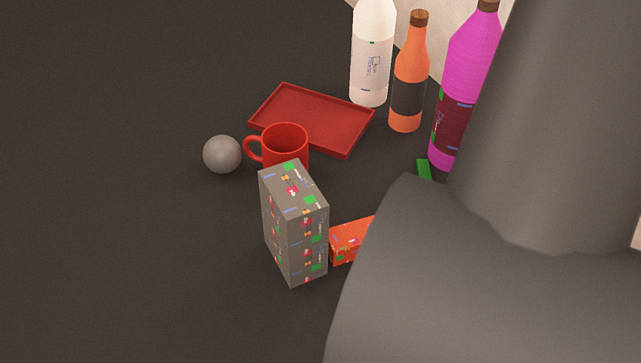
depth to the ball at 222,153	0.963 m.
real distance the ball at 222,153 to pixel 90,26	0.597 m.
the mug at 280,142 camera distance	1.009 m.
